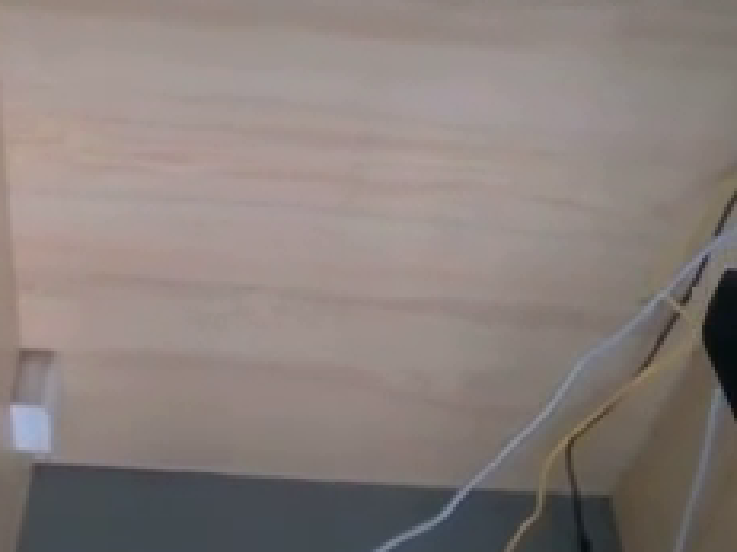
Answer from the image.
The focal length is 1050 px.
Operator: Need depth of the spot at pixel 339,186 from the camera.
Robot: About 40.9 inches
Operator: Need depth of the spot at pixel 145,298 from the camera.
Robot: About 43.8 inches
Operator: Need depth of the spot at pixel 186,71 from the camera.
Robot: About 37.0 inches
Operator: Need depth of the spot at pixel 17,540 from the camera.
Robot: About 46.9 inches
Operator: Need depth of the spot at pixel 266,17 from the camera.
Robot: About 36.0 inches
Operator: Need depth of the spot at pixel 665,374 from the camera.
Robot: About 48.7 inches
